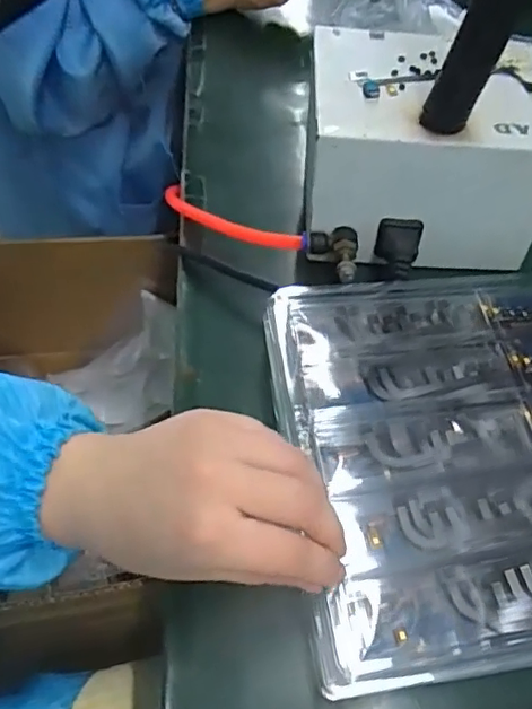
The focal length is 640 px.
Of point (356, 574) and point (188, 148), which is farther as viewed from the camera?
point (188, 148)

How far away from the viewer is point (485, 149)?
0.38m

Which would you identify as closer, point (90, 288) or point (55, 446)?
point (55, 446)

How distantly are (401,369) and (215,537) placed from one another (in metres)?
0.17

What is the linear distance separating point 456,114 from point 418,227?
0.08 metres

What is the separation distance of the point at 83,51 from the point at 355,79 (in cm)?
31.9

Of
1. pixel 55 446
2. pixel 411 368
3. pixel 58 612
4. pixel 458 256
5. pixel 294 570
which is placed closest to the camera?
pixel 294 570

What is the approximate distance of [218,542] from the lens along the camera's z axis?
0.24 meters

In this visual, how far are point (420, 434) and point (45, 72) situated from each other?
1.694 ft

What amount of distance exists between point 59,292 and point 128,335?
96 mm

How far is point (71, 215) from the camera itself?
880 mm

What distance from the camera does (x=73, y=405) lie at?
321mm

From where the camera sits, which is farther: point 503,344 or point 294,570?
point 503,344

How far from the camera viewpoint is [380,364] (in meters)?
0.37

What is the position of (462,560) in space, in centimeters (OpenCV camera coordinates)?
(9.6, 10.0, 29.9)

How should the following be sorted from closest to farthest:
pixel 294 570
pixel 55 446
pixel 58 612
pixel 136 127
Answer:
1. pixel 294 570
2. pixel 55 446
3. pixel 58 612
4. pixel 136 127

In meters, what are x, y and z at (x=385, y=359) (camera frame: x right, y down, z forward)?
(0.071, 0.003, 0.370)

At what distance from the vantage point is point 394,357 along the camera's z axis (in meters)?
0.37

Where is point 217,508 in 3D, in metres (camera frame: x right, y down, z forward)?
(-0.018, 0.059, 0.245)

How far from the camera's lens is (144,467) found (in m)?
0.27

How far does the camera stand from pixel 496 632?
285 millimetres

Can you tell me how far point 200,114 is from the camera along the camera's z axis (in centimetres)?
57.6

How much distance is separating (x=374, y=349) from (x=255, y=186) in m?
0.20
